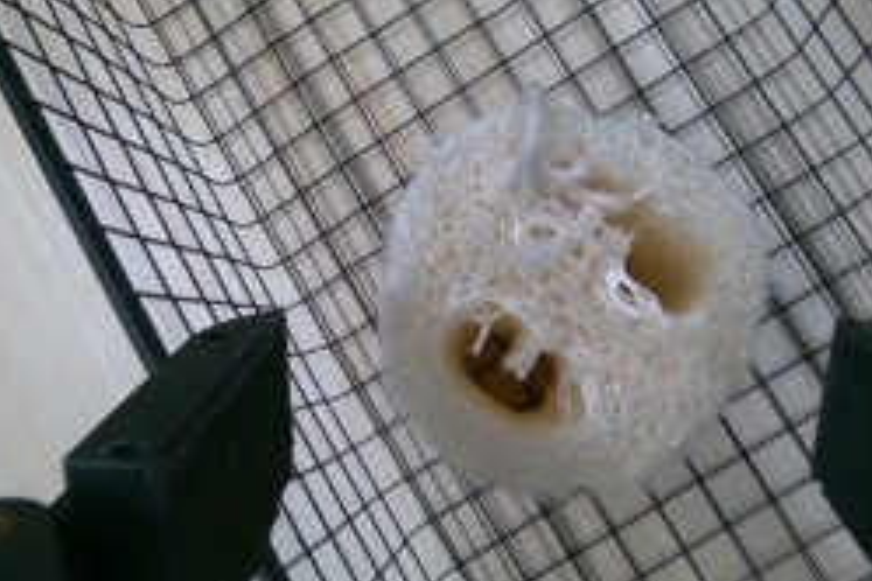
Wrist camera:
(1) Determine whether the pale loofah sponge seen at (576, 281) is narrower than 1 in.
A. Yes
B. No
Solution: B.
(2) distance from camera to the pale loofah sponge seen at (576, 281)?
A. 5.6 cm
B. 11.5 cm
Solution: B.
